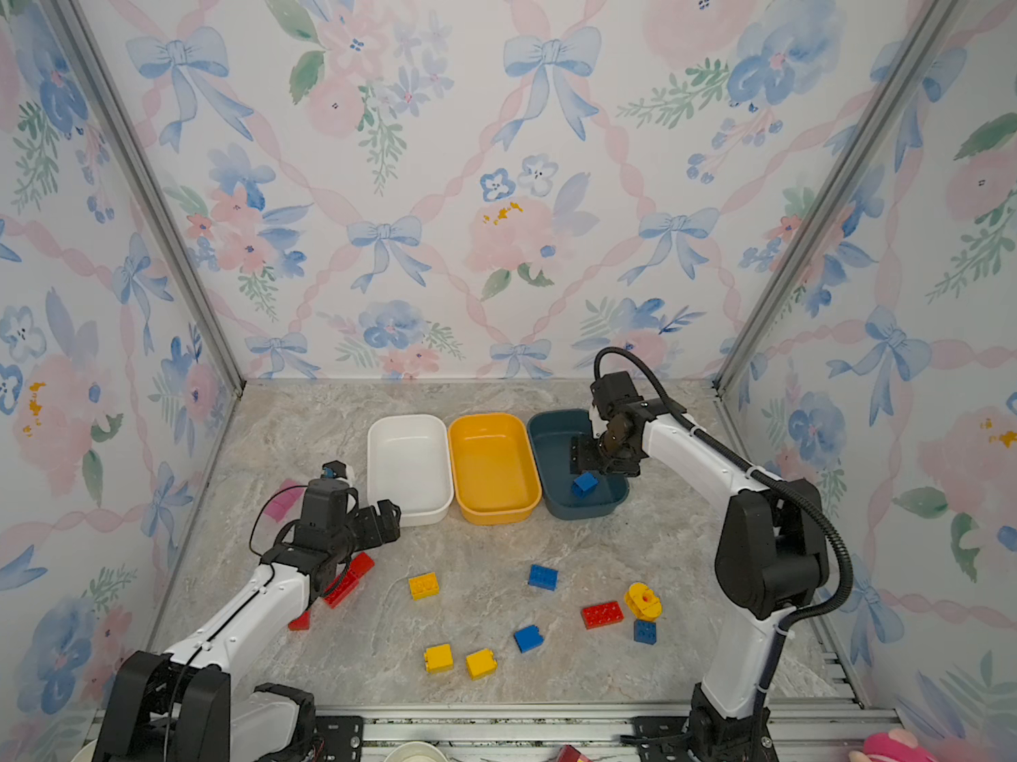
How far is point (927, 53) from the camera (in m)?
0.72
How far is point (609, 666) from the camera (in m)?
0.83
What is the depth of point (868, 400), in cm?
83.7
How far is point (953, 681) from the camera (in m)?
0.69
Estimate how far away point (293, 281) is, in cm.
105.4
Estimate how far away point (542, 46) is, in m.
0.76
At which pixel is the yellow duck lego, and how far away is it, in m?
(640, 598), 0.872 m
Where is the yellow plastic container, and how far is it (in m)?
(493, 462), 1.070 m
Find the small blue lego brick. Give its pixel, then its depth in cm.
(645, 631), 84.6 cm
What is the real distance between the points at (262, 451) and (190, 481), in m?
0.15
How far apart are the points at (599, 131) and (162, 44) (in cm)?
68.1
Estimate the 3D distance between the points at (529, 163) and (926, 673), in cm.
99.8
